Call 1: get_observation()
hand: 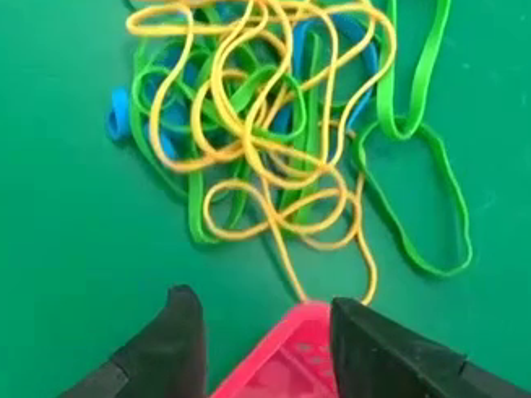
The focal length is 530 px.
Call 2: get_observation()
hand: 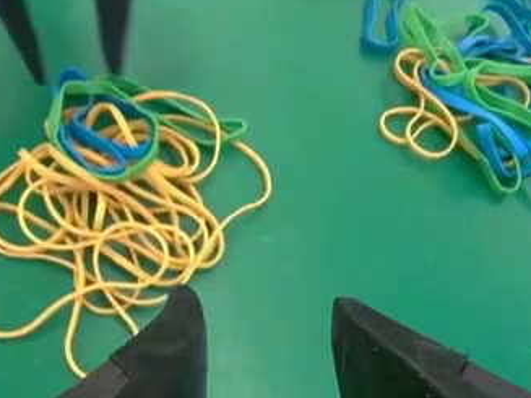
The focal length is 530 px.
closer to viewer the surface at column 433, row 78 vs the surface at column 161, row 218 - the surface at column 161, row 218
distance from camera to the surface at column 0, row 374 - 7 inches
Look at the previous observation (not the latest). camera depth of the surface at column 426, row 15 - 9 inches
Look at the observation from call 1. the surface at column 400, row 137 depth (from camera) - 9 inches
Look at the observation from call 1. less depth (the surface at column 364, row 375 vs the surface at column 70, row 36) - the surface at column 364, row 375
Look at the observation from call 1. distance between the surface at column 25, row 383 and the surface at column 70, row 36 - 5 inches
